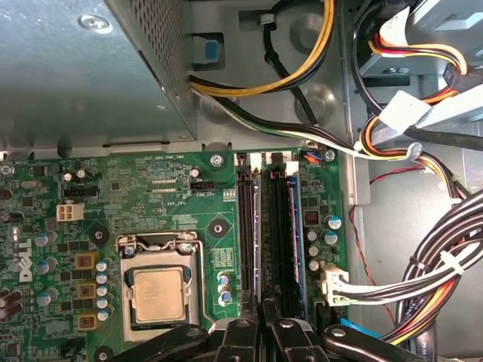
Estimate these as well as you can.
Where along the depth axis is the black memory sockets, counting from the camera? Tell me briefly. The black memory sockets lies at roughly 18.5 centimetres from the camera.
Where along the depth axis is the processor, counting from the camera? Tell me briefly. The processor lies at roughly 18.1 centimetres from the camera.
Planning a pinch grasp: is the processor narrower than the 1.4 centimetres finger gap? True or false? false
